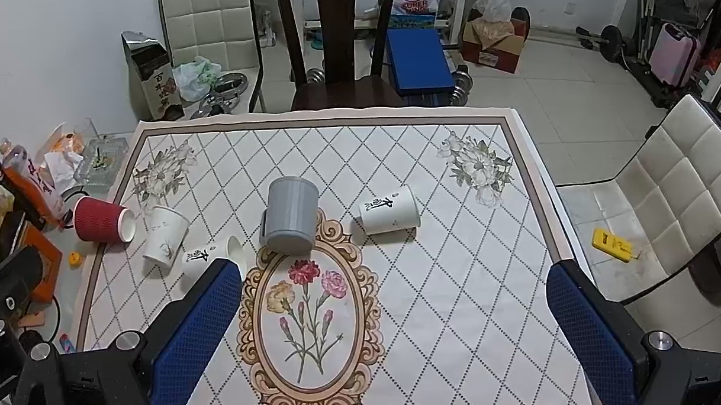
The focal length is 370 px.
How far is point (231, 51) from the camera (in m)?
1.360
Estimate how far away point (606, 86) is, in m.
2.320
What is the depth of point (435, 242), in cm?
59.9
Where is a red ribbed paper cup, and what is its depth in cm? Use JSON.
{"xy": [99, 221], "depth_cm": 48.5}
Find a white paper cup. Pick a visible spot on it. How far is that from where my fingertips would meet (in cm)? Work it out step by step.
Where the fingertips would meet: at (396, 258), depth ≈ 12.9 cm
White paper cup: at (388, 213), depth ≈ 56.9 cm
Ahead = object depth − fingertip depth = 56.9 − 12.9 = 44.0 cm
Right of the fingertips ≈ -0.9 cm
Down from the fingertips ≈ 5.1 cm
Straight-line distance = √(ahead² + right² + down²) = √(44.0² + (-0.9)² + 5.1²) = 44.3 cm
